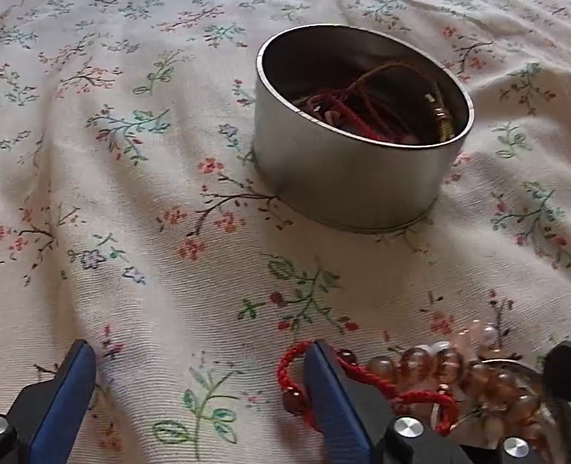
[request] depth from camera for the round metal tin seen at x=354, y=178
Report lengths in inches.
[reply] It's roughly 5.9 inches from the lens.
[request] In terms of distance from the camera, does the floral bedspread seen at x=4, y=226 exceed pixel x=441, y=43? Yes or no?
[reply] no
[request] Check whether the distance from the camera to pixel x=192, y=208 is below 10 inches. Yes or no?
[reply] yes
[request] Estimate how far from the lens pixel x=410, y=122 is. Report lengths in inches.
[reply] Roughly 7.9 inches.
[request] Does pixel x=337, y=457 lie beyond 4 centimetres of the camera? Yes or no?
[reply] yes
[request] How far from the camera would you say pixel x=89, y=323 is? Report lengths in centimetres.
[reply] It's 12.0 centimetres away.
